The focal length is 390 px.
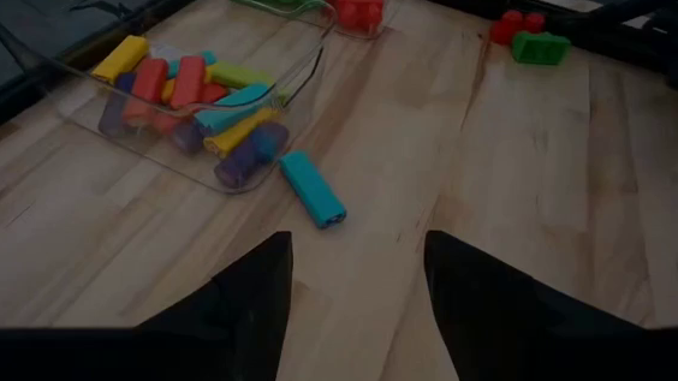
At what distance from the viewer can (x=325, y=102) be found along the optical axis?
42.0 centimetres

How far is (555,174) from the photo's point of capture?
0.398 meters

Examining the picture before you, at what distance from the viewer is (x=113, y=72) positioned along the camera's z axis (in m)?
0.376

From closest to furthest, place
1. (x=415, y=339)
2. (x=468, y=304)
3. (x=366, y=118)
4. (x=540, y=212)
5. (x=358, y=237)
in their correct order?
(x=468, y=304) → (x=415, y=339) → (x=358, y=237) → (x=540, y=212) → (x=366, y=118)

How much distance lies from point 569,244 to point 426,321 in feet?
0.521

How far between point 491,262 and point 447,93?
40.8 cm

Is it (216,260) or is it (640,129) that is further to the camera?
(640,129)

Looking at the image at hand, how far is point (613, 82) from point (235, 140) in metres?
0.505

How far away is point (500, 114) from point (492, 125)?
0.026 metres

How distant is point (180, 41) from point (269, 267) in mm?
455

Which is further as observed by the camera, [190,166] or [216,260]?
[190,166]

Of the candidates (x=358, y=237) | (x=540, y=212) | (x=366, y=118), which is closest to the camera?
(x=358, y=237)

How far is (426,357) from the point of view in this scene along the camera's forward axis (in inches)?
10.58

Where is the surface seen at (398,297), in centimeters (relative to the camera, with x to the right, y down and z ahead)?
(4.4, 8.0, 29.3)

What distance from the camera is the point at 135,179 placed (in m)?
0.325

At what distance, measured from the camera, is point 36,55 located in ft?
1.074

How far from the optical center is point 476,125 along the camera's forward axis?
0.429 m

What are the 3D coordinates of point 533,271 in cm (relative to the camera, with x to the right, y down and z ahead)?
(15.9, 6.6, 32.4)

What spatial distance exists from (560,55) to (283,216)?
445mm

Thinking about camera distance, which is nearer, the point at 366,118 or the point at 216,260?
the point at 216,260

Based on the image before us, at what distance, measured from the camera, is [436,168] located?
0.380m

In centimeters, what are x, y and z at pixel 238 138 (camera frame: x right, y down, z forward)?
(-9.1, -4.7, 34.7)

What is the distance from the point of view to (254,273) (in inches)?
3.03
